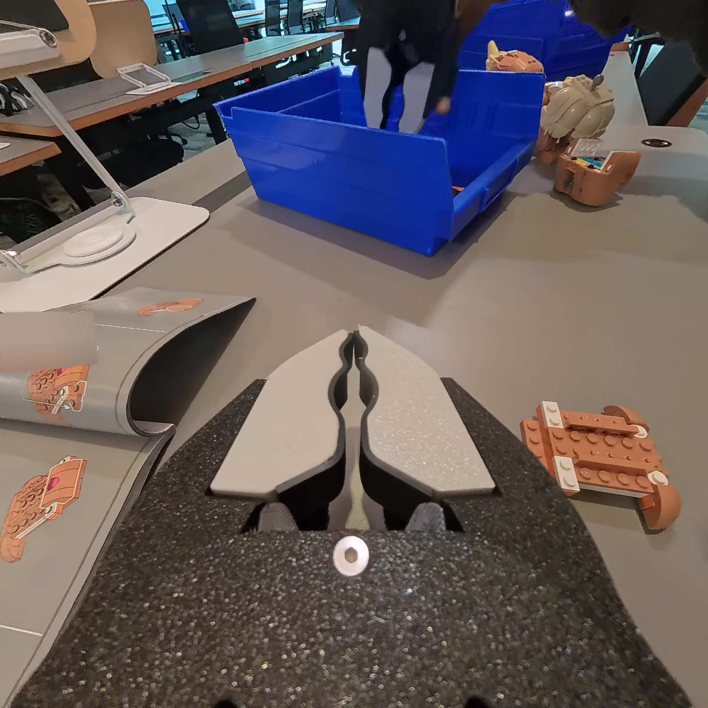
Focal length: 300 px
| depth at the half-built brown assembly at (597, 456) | 5.9 inches |
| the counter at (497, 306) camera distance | 9.7 inches |
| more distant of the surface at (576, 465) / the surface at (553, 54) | the surface at (553, 54) |
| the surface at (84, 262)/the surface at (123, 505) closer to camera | the surface at (123, 505) |
